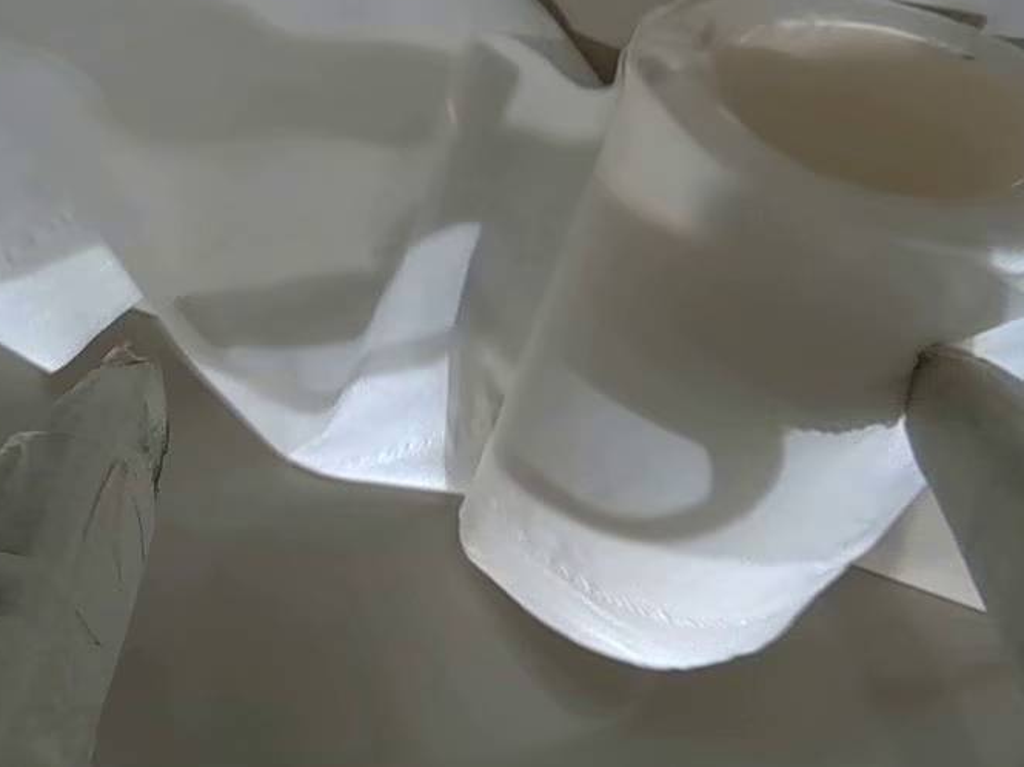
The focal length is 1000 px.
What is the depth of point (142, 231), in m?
0.163
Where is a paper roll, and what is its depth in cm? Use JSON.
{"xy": [729, 452], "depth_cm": 12.0}
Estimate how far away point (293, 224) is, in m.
0.163
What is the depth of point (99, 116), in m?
0.154
